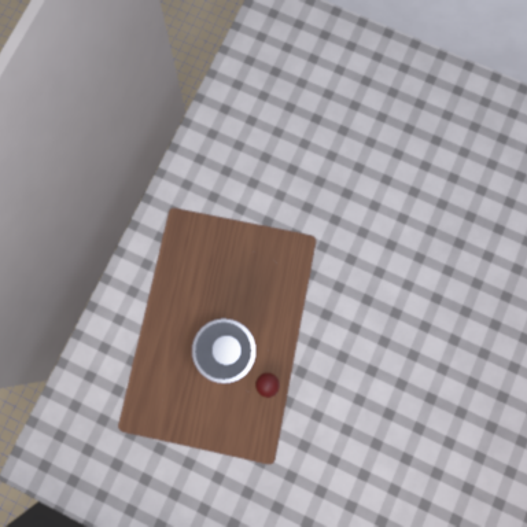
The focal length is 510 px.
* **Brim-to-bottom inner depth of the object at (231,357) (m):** 0.135 m
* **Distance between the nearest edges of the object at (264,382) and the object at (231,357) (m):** 0.037 m
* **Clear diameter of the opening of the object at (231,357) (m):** 0.080 m
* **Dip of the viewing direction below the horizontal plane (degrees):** 80 deg
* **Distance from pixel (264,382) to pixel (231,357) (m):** 0.074 m
